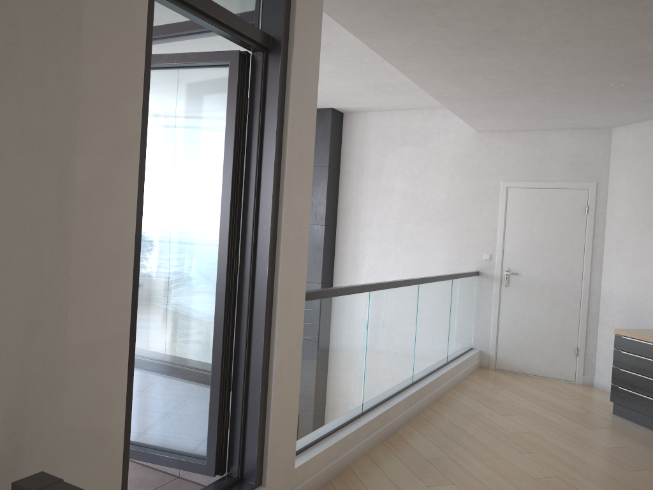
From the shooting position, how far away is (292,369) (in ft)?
9.30

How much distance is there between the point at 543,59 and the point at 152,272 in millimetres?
2935

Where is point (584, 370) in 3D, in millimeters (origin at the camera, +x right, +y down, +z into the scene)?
(2719, 1321, 5961)

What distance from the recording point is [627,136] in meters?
5.68

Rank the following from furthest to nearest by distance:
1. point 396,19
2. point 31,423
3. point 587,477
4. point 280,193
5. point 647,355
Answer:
point 647,355 → point 587,477 → point 396,19 → point 280,193 → point 31,423

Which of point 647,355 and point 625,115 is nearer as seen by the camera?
point 647,355

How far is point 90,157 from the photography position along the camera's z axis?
1.71 meters

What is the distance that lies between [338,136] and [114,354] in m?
5.76

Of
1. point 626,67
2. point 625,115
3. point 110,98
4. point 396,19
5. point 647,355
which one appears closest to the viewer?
point 110,98

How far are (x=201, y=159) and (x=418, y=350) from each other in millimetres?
2828

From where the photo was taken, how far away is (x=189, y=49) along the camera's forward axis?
10.0 feet

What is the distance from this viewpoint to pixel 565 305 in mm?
6053

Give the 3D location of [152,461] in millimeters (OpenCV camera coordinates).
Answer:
(-850, 1059, 2767)

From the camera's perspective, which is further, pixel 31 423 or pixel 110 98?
pixel 110 98

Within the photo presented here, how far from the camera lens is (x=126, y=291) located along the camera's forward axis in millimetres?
1866

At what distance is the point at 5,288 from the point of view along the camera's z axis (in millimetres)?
959

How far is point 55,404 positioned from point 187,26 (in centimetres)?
218

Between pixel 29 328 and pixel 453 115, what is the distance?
6127mm

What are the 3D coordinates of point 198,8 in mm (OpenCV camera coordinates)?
(-501, -925, 2214)

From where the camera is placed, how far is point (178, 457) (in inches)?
108

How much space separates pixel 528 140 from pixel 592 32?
3.00m

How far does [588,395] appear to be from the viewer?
217 inches

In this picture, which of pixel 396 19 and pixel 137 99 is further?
pixel 396 19
